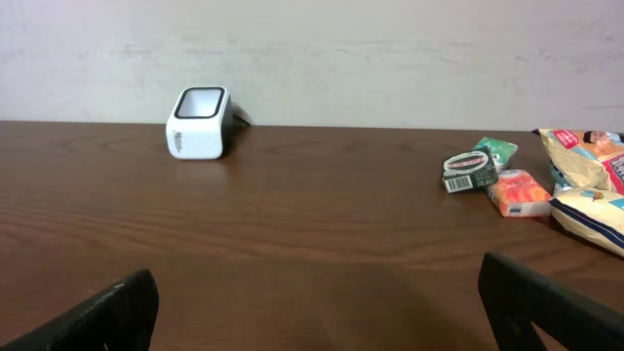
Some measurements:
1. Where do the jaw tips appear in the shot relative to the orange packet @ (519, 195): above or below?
The jaw tips appear below the orange packet @ (519, 195) in the shot.
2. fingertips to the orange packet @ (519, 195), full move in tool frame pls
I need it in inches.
Move the gripper 9.6 in right, 4.1 in down and 10.0 in forward.
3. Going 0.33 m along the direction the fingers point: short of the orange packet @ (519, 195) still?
Nope.
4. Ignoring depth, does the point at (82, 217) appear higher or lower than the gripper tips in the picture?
The point at (82, 217) is higher in the picture.
